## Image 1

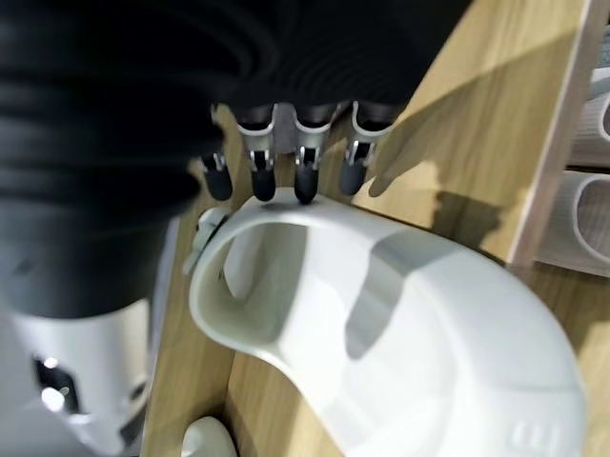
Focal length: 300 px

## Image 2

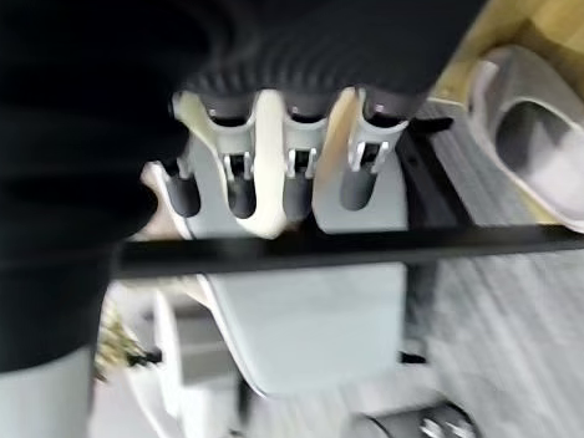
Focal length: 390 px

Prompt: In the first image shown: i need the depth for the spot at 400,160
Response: Depth: 15.3 centimetres.

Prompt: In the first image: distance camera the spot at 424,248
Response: About 11.0 centimetres.

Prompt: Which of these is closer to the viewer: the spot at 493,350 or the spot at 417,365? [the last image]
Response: The spot at 493,350 is nearer the lens.

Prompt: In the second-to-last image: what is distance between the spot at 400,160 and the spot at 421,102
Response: approx 2.7 centimetres

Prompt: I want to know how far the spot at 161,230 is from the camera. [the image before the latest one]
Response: Depth: 6.1 centimetres.

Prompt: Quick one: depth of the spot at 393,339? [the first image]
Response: Close to 12.9 centimetres.

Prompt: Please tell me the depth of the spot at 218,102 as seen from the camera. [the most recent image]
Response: Somewhere near 12.2 centimetres.

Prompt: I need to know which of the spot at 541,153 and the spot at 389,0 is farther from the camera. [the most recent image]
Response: I'd go with the spot at 541,153.

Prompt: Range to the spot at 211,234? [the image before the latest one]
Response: Depth: 15.3 centimetres.

